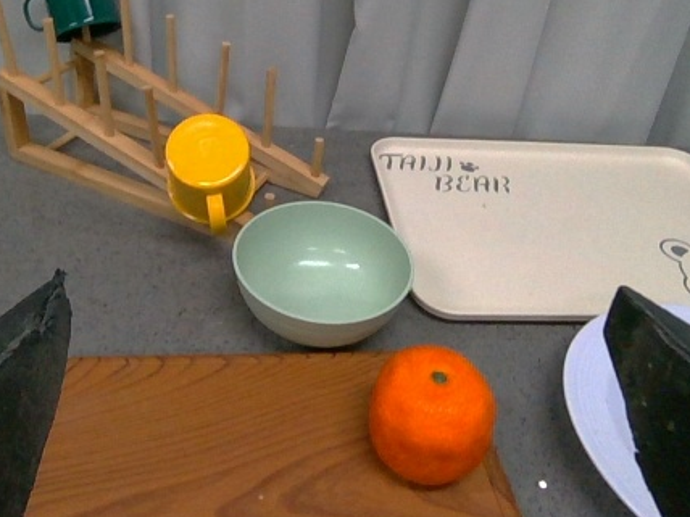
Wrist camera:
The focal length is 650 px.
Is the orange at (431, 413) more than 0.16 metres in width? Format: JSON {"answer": false}
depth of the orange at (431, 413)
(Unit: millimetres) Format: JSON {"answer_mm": 352}
